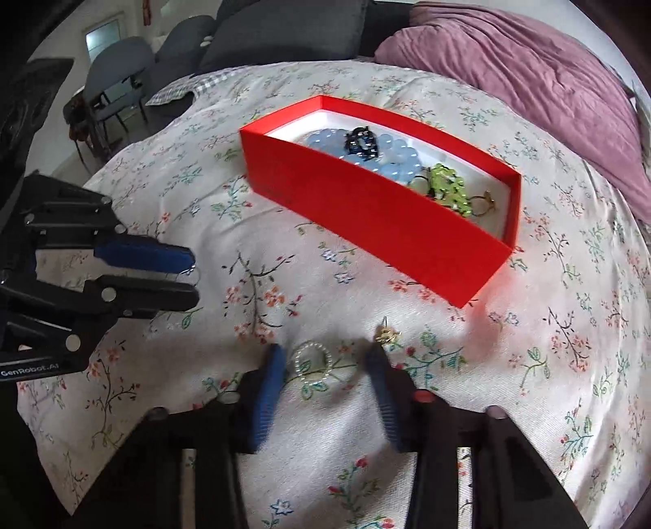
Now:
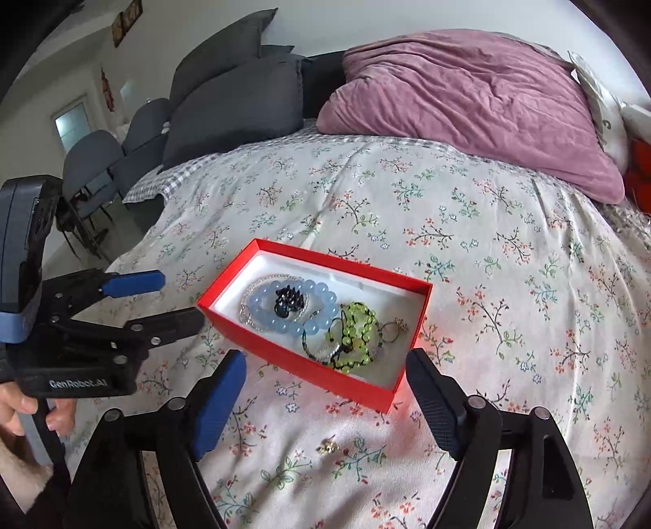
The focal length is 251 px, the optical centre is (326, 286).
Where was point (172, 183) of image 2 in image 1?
[206, 84]
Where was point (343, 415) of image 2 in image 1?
[411, 297]
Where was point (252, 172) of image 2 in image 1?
[305, 72]
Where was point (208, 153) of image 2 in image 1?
[250, 64]
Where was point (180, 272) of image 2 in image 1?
[208, 138]
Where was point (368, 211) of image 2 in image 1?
[434, 120]
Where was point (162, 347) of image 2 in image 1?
[168, 200]
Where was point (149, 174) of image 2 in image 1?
[180, 79]
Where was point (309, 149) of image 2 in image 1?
[369, 65]
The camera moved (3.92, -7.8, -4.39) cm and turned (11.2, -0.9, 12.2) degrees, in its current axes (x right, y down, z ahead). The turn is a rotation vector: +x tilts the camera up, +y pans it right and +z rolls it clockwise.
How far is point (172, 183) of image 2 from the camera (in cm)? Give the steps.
Match in image 1: (206, 84)
Lens distortion: too large to triangulate
Depth by eye ≈ 64.8 cm
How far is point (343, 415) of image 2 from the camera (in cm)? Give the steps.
Match in image 1: (411, 297)
Lens distortion: too large to triangulate
Depth by eye ≈ 17.4 cm
